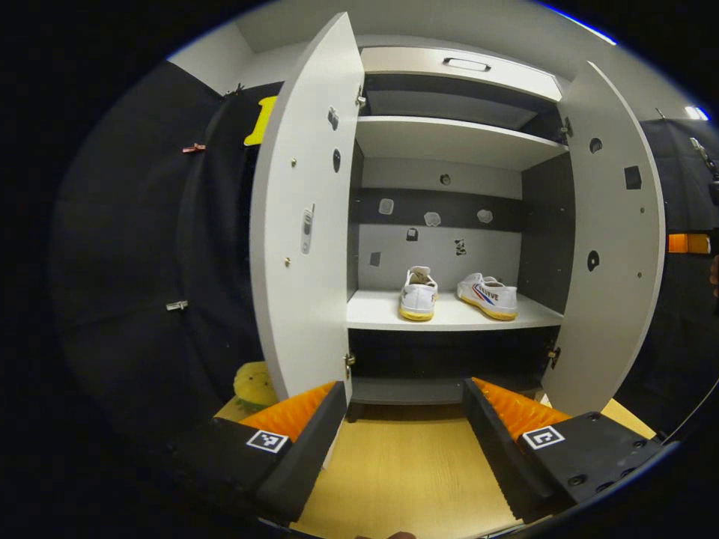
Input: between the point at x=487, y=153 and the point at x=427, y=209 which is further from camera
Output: The point at x=427, y=209
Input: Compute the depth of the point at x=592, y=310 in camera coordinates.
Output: 10.3 inches
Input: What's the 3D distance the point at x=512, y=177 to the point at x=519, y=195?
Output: 2.7 inches
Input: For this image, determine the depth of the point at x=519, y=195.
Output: 23.0 inches
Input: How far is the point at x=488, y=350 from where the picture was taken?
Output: 23.0 inches
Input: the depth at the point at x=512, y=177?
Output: 22.8 inches
